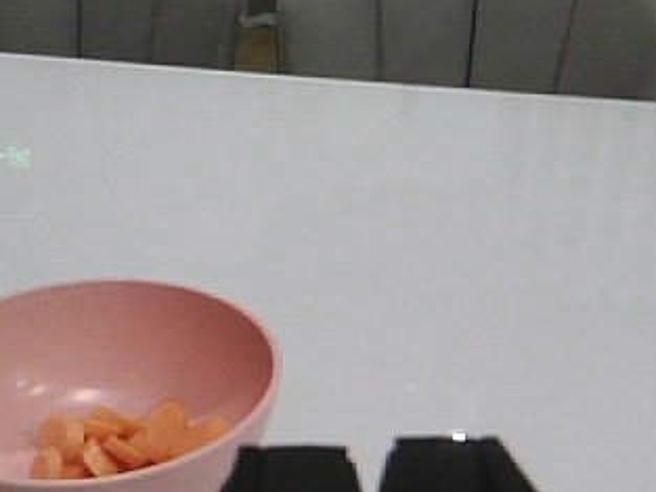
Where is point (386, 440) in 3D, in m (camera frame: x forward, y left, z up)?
(0.432, -0.025, -0.082)

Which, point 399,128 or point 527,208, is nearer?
point 527,208

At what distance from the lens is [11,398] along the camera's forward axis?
1.335 ft

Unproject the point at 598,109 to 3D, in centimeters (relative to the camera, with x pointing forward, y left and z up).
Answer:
(86.9, -22.9, 11.5)

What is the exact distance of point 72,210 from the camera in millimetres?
635

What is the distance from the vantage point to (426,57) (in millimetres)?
1316

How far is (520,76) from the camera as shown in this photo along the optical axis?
4.235ft

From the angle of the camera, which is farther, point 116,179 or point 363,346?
point 116,179

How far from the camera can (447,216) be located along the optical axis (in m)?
0.649

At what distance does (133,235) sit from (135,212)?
35mm

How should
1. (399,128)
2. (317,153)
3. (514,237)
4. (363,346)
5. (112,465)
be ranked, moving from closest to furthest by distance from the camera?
(112,465) → (363,346) → (514,237) → (317,153) → (399,128)

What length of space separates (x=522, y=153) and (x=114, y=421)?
443 mm

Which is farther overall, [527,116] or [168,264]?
[527,116]

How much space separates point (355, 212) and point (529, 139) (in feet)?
0.687

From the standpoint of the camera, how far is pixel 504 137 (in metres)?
0.797

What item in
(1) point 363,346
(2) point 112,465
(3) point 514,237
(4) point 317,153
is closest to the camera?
(2) point 112,465

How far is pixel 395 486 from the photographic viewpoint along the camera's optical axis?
9.9cm

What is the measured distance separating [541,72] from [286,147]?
62.0 centimetres

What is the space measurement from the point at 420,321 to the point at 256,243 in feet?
0.409

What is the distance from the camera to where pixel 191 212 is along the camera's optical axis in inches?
25.17

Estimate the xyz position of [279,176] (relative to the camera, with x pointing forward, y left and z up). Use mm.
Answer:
(701, 33, 47)

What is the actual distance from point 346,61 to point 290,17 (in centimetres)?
9.2

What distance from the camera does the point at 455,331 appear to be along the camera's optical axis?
0.517 meters
